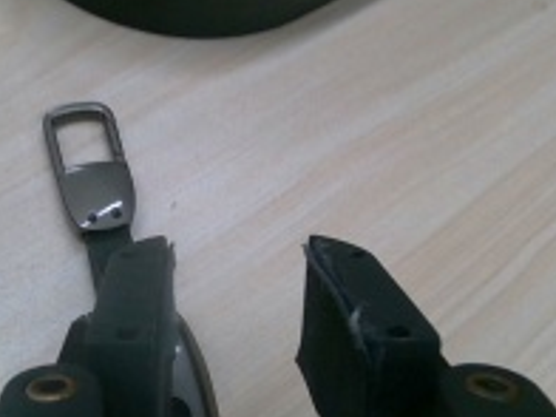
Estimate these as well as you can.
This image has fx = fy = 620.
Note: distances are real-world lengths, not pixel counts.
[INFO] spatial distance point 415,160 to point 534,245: 4.8 cm
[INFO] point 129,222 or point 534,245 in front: point 129,222
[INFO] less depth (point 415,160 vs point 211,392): point 211,392
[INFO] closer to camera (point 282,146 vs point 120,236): point 120,236
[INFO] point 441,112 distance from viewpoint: 22.8 cm
